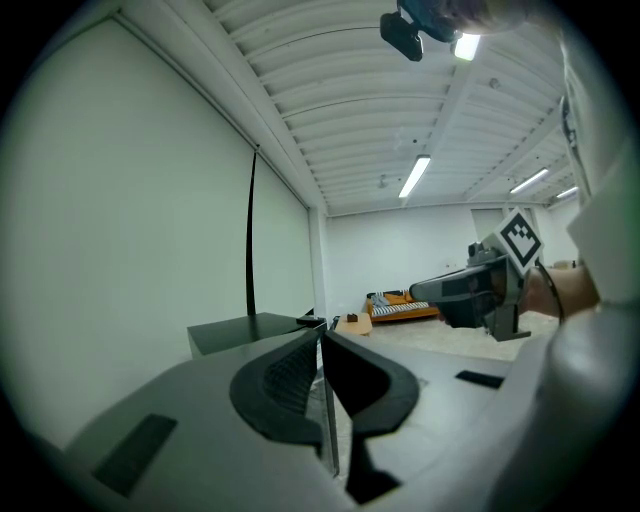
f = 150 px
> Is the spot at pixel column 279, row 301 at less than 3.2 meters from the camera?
yes
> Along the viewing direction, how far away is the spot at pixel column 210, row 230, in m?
0.87 meters
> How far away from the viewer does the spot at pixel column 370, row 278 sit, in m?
3.72 meters
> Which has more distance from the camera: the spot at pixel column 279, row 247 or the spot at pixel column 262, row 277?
the spot at pixel column 279, row 247
